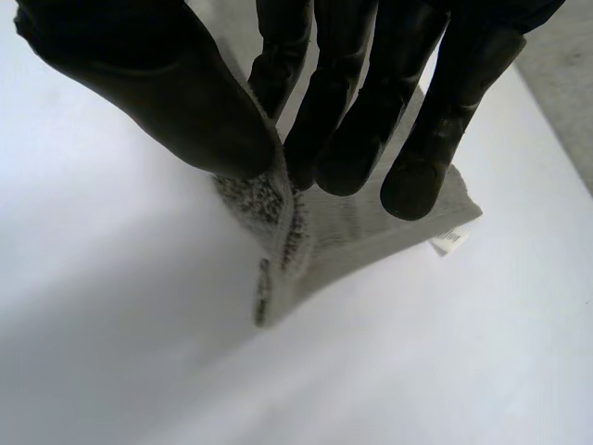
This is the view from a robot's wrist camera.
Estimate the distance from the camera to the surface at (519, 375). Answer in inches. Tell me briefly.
The camera is 14.4 inches from the surface at (519, 375).
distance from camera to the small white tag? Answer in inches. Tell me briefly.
15.0 inches from the camera.
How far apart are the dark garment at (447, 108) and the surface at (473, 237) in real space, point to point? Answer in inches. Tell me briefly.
I can't spot any dark garment.
